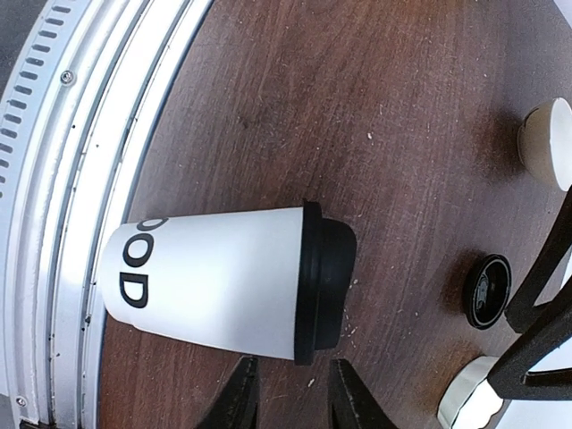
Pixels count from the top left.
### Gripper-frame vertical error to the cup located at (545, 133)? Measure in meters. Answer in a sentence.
For the arm to point straight at the cup located at (545, 133), its up/down shift in gripper coordinates is 0.068 meters up.

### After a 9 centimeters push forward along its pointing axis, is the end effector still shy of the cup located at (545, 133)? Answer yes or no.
Yes

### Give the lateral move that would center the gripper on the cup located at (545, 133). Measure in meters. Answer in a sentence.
The off-center distance of the cup located at (545, 133) from the gripper centerline is 0.281 meters right.

